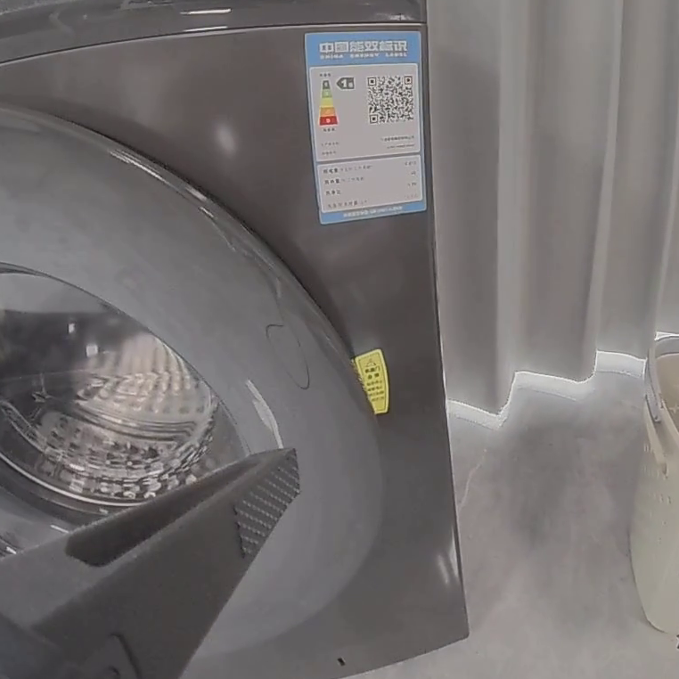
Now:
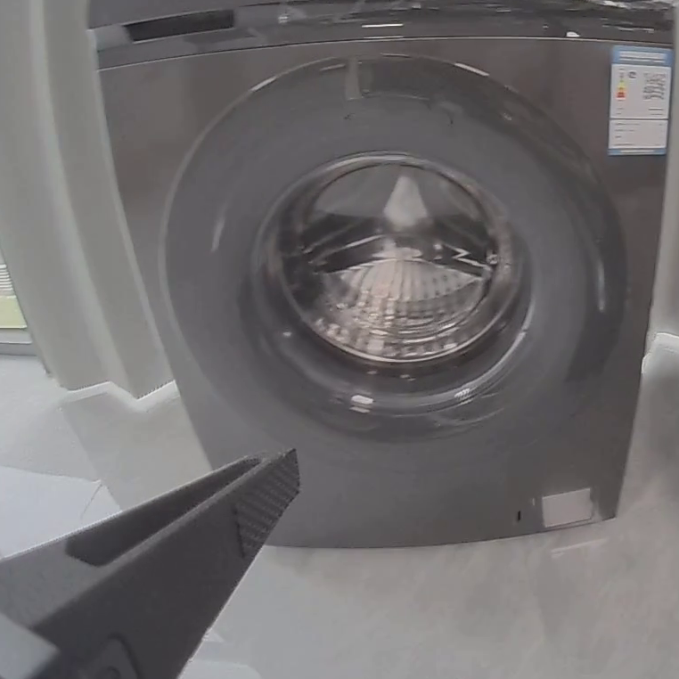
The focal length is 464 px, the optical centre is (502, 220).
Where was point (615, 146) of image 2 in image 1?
[330, 208]
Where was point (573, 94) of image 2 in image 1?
[239, 128]
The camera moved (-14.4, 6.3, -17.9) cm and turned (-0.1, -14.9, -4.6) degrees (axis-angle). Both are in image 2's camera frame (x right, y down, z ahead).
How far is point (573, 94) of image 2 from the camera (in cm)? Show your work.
Match in image 1: (239, 128)
Lens distortion: too large to triangulate
Estimated depth ≈ 44.0 cm
